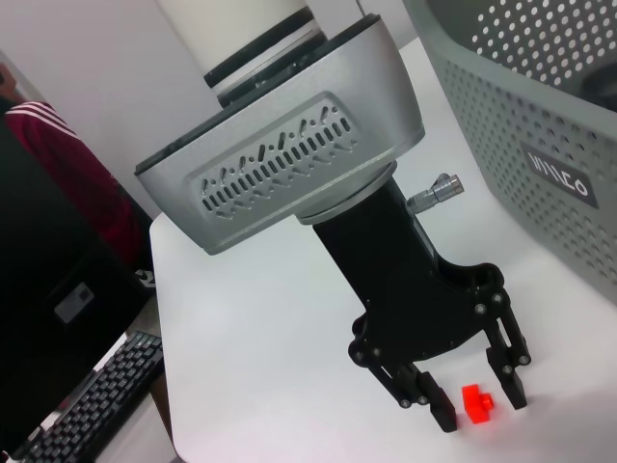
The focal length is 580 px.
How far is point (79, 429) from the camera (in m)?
0.816
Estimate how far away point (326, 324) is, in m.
0.446
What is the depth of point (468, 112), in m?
0.370
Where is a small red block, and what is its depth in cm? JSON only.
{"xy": [477, 403], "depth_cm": 31.7}
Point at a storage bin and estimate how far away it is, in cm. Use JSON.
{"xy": [540, 116], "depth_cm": 26.8}
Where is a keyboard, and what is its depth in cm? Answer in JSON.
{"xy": [88, 416], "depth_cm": 82.9}
